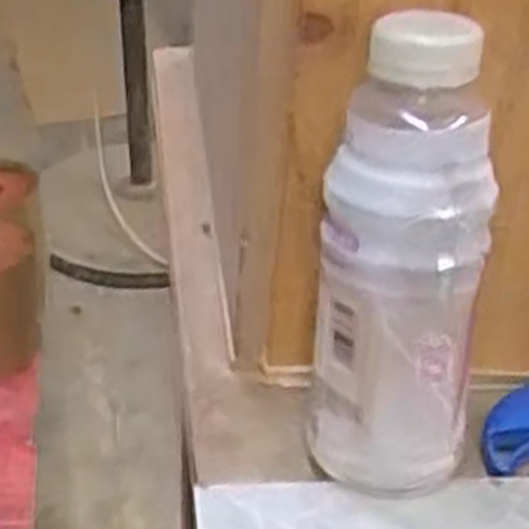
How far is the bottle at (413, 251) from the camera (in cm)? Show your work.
Opposite edges: (425, 8), (388, 493)
Real span ≈ 19.6 cm
Apparent span = sqrt((425 - 388)^2 + (493 - 8)^2) = 486 px
Focal length ≈ 1100 px
Depth = focal length * real span / apparent span = 1100 * 19.6 / 486 = 44.4 cm
